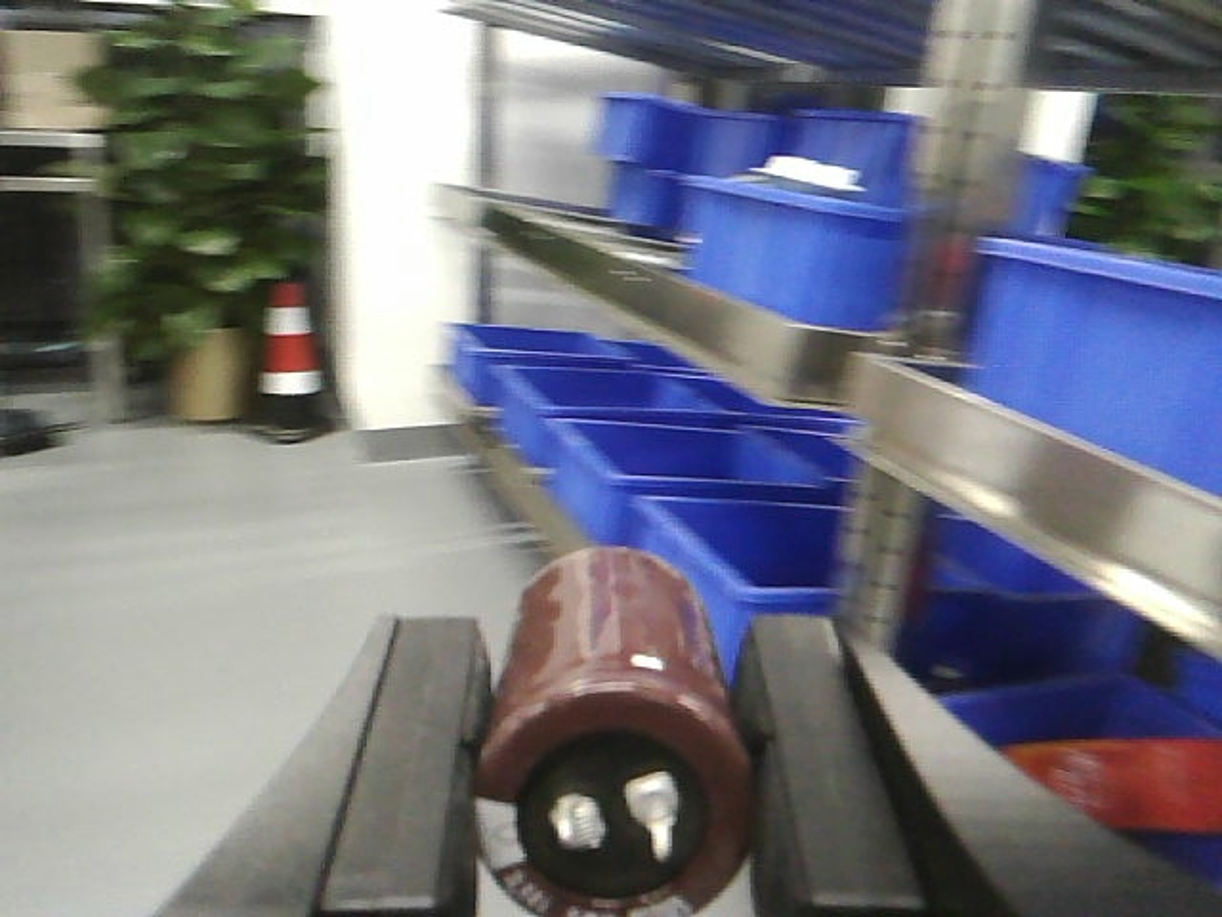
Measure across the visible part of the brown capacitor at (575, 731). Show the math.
Actual size ≈ 2.6 cm
Edge pixels: (487, 731), (737, 731)
Size in pixels = 737 - 487 = 250 px
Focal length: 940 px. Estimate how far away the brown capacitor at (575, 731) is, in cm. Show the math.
Depth = focal length * actual size / size in pixels = 940 * 2.6 / 250 = 9.8 cm
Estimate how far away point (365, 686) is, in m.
0.100
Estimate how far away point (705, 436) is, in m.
1.959
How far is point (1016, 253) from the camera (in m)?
0.844
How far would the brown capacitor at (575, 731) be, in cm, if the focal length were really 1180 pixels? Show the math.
Depth = focal length * actual size / size in pixels = 1180 * 2.6 / 250 = 12.3 cm
